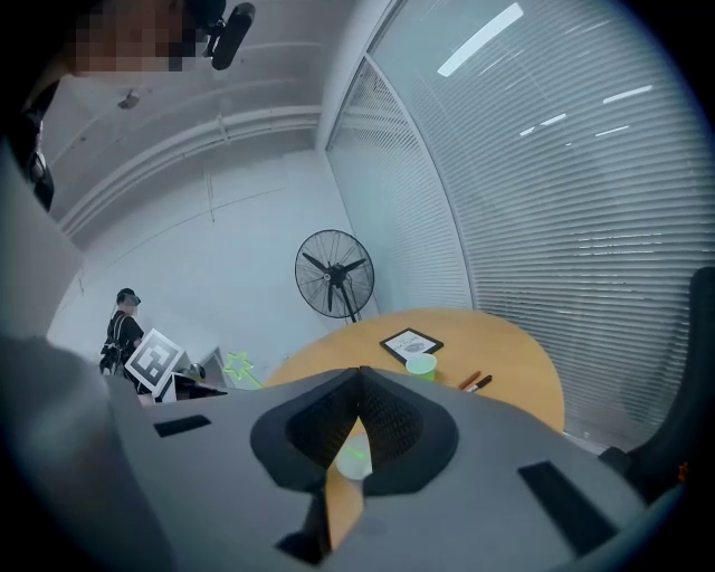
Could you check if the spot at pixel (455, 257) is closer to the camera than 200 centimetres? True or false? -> true
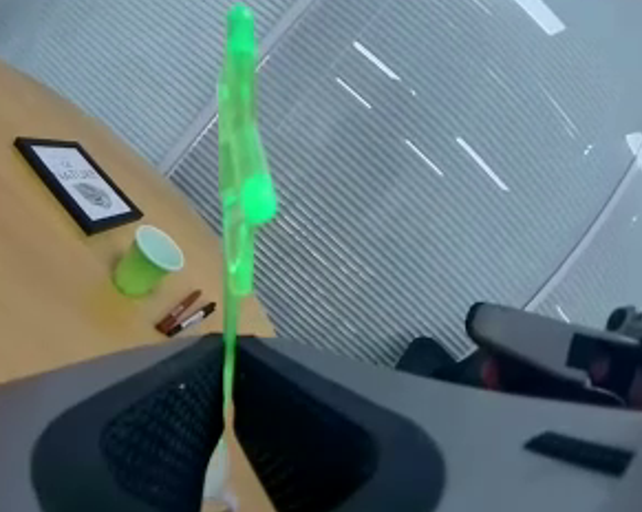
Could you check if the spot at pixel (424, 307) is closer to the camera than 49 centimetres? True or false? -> false
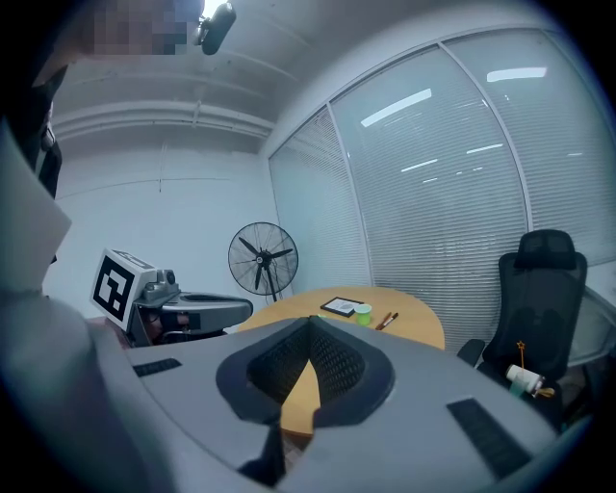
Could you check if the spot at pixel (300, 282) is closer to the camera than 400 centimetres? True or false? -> true
